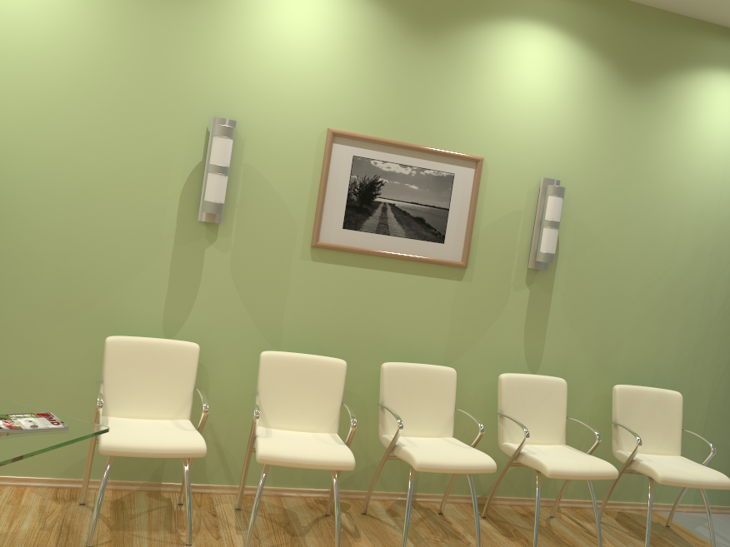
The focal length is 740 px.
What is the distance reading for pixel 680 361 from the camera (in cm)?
511

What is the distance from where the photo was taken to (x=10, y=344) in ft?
12.8

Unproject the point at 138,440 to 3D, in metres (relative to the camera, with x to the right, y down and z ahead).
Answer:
(-1.05, 0.78, 3.45)

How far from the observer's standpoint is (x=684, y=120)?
4.95 m

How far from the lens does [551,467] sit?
159 inches

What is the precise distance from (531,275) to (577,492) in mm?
1508

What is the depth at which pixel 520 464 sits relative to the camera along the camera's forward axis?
4364 mm

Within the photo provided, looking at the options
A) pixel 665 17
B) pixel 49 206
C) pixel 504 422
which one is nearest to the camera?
pixel 49 206

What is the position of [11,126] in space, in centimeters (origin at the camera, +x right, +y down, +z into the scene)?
(-183, -76, 380)

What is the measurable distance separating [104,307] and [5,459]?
1.46 metres

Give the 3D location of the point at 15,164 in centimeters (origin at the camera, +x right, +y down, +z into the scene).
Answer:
(-182, -57, 383)

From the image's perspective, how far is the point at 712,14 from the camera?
15.7ft

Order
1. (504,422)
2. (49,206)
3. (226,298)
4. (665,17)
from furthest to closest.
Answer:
(665,17), (504,422), (226,298), (49,206)

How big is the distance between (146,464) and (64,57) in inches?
88.4

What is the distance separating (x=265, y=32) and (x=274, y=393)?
2018mm

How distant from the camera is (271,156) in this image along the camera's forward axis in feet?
13.8

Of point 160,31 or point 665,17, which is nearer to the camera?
point 160,31

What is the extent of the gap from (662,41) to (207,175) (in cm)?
311

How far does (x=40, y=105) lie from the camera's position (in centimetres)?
383

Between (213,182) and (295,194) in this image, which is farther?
(295,194)

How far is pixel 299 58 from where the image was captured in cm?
419

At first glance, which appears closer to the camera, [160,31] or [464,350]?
[160,31]

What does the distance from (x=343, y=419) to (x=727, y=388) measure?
2.81 metres
